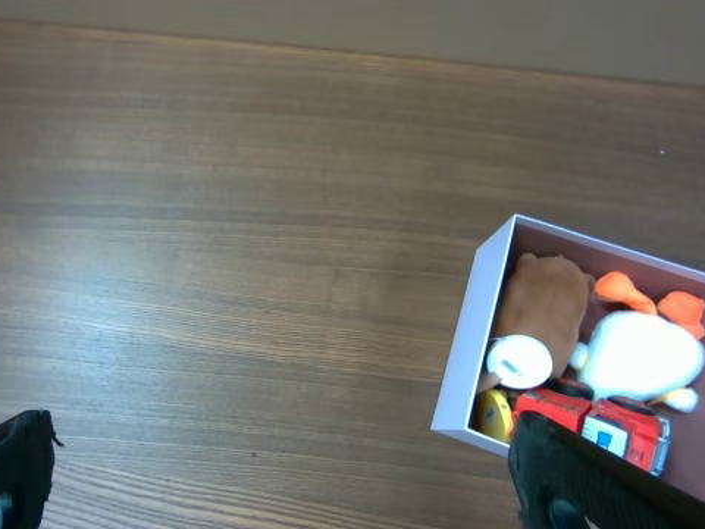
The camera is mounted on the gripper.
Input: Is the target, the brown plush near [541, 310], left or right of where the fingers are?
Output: right
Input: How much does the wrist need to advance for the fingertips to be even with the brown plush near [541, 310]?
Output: 11 inches
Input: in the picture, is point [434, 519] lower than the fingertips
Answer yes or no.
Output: yes
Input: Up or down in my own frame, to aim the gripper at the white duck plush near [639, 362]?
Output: down
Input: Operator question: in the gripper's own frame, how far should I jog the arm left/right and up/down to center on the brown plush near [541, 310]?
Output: right 8 inches; down 5 inches
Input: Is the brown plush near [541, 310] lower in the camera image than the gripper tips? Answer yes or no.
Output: no
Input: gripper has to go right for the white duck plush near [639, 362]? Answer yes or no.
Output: yes
